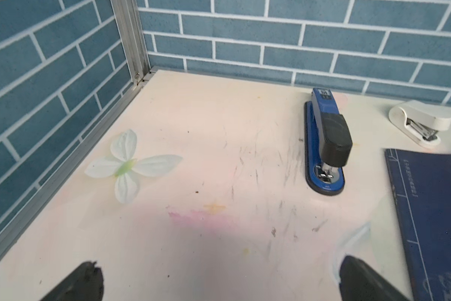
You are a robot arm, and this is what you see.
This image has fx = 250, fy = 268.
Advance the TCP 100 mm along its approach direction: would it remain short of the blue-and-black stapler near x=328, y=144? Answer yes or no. yes
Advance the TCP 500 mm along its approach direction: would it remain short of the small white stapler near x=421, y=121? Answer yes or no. no
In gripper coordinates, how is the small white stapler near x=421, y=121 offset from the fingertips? 253 mm right; 56 mm down; 219 mm forward
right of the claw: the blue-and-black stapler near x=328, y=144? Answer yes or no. yes
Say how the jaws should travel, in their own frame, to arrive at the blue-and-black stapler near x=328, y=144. 110 mm right; 48 mm down; 155 mm forward
